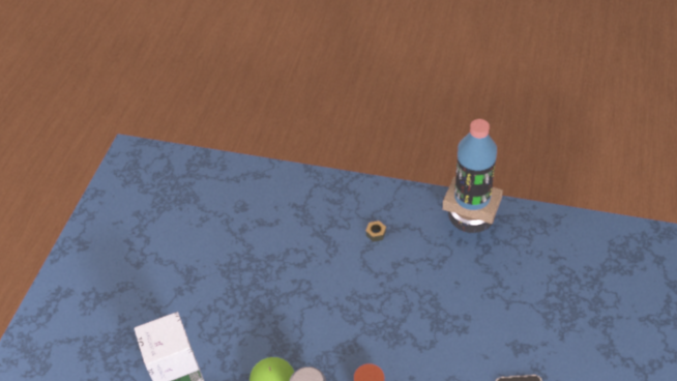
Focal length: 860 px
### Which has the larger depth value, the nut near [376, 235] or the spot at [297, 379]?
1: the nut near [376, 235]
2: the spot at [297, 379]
1

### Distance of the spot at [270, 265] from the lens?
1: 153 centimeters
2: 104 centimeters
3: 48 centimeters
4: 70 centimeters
1

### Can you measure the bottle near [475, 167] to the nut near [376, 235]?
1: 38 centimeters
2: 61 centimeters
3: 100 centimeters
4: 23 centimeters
4

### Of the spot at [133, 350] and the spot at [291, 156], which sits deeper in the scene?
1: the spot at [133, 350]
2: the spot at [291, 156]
2

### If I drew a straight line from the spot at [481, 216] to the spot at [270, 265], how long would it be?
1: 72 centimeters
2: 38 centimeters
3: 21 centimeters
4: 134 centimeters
2

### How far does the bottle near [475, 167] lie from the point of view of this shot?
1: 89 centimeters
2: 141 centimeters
2

